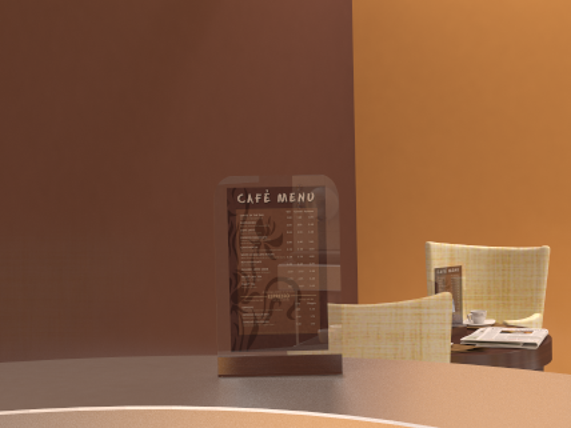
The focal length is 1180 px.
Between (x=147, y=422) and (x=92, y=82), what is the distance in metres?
3.31

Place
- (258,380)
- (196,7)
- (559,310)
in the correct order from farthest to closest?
1. (559,310)
2. (196,7)
3. (258,380)

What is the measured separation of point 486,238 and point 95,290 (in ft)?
8.50

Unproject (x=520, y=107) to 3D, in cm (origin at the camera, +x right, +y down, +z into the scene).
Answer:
(136, -62, 677)

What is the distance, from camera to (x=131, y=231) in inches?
221

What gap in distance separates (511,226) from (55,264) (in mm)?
2891

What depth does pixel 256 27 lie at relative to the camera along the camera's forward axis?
6531 mm

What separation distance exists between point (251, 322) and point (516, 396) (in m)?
0.59

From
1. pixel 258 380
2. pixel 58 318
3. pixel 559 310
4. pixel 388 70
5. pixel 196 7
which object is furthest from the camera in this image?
pixel 388 70

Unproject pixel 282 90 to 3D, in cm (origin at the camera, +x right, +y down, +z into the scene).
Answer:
(-2, -71, 675)

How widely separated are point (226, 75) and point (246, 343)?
156 inches

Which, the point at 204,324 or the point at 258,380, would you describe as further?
the point at 204,324

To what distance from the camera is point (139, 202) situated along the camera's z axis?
18.6 feet

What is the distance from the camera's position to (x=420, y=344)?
168 inches

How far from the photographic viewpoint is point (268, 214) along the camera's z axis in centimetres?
245

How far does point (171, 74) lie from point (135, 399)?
3.75 m

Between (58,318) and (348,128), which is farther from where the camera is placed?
(348,128)

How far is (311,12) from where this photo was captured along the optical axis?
6996 millimetres

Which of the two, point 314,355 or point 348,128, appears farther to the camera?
point 348,128

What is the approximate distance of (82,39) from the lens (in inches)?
207

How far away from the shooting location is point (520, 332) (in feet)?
17.0

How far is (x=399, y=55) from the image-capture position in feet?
23.6

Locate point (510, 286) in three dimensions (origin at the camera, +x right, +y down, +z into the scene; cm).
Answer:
(120, 38, 623)
